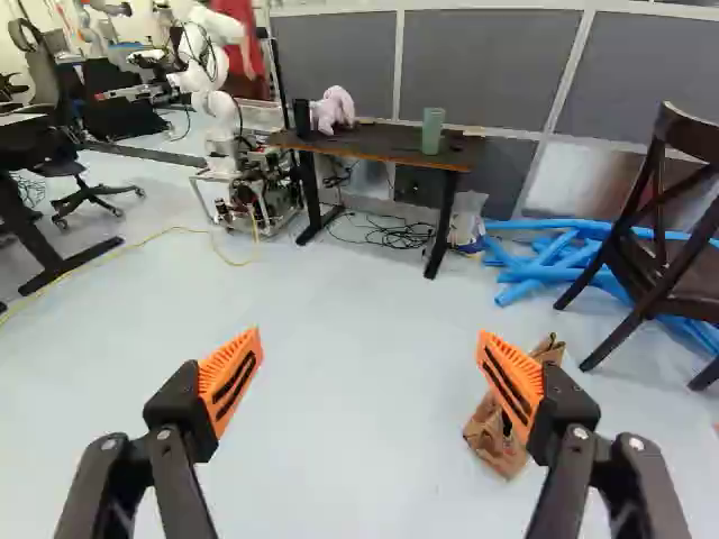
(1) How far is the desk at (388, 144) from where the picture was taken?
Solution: 1.300 meters
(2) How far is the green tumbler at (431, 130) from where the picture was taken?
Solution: 1.108 meters
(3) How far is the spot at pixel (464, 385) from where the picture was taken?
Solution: 1.039 meters
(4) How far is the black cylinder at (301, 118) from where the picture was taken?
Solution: 1.330 meters
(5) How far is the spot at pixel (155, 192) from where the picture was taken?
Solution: 2.485 meters
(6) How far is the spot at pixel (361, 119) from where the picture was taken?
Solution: 1.770 meters
